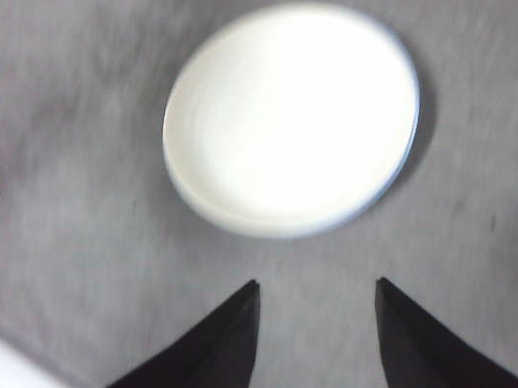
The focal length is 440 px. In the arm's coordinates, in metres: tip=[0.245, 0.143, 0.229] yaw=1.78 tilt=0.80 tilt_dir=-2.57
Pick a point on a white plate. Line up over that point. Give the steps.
White plate: pixel (290, 116)
Spot straight below the gripper: (414, 331)
Offset right in the image ≈ -0.089 m
Offset up in the image ≈ 0.176 m
Image right, in the arm's axes = (cos(yaw), sin(yaw)) = (cos(1.78), sin(1.78)) = (-0.208, 0.978)
Image up, in the arm's axes = (-sin(yaw), cos(yaw)) = (-0.978, -0.208)
Move = offset right × image right + offset up × image up = -0.089 × (-0.208, 0.978) + 0.176 × (-0.978, -0.208) = (-0.154, -0.124) m
Target = tip + move = (0.245, 0.143) + (-0.154, -0.124) = (0.091, 0.019) m
Distance to move = √((-0.154)² + (-0.124)²) = 0.198 m
Lined up already (within 0.02 m)? 0.198 ≥ 0.02, so no
